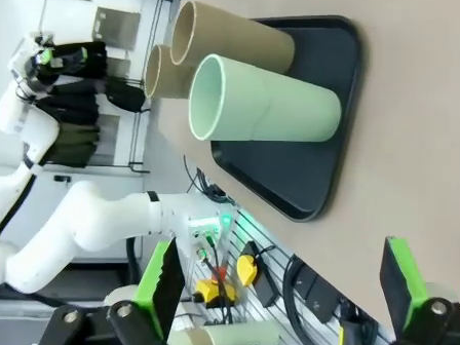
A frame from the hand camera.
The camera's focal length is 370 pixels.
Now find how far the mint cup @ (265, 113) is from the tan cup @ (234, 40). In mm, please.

144

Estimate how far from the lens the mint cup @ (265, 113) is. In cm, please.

36.7

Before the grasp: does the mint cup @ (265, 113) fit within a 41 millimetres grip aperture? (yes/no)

no

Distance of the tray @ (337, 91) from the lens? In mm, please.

441

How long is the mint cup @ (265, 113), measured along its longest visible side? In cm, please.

17.4

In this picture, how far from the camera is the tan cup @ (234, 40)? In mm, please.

460

